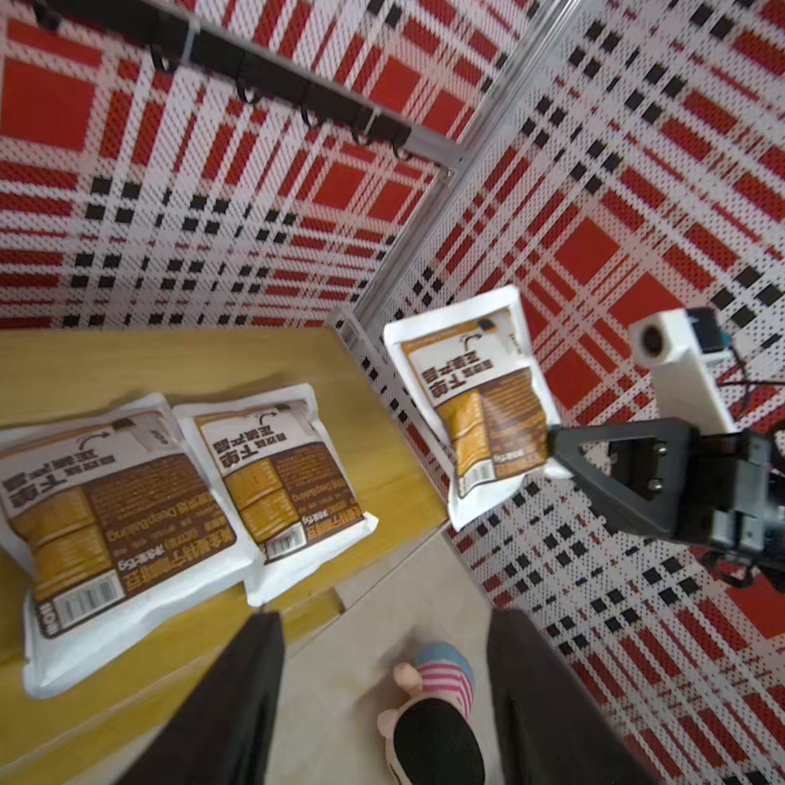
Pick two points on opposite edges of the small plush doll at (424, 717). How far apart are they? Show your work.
True size ≈ 10.8 cm
Opposite edges: (377, 723), (469, 712)
Apparent size = √((469 - 377)² + (723 - 712)²) = 93 px
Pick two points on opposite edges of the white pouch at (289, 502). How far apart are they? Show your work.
True size ≈ 10.9 cm
Opposite edges: (248, 397), (316, 569)
Apparent size = √((316 - 248)² + (569 - 397)²) = 185 px
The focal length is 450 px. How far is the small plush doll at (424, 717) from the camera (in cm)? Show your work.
Depth = focal length × true size / apparent size = 450 × 10.8 / 93 = 52.3 cm
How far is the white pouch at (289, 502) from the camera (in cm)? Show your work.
Depth = focal length × true size / apparent size = 450 × 10.9 / 185 = 26.5 cm
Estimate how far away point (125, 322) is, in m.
0.67
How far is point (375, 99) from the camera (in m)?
0.59
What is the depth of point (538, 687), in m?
0.07
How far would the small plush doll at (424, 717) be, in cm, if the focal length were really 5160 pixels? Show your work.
Depth = focal length × true size / apparent size = 5160 × 10.8 / 93 = 599.2 cm
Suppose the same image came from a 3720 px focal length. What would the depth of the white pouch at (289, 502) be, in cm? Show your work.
Depth = focal length × true size / apparent size = 3720 × 10.9 / 185 = 219.2 cm
